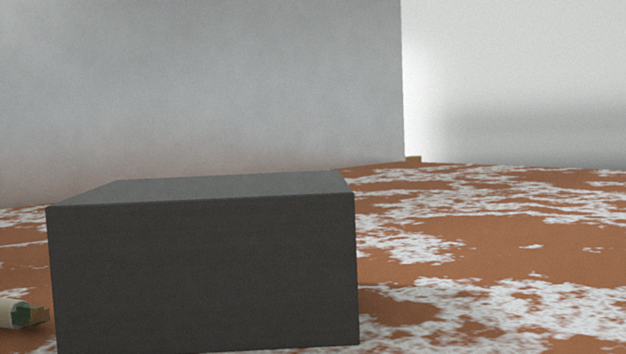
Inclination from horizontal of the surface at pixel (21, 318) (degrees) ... 90
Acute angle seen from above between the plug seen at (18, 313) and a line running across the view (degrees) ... 26
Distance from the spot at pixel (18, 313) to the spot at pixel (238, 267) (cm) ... 12.9
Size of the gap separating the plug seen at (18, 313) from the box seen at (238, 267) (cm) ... 2.1
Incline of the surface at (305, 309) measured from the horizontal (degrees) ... 90
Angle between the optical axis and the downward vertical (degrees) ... 84
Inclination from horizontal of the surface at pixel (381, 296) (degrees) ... 0
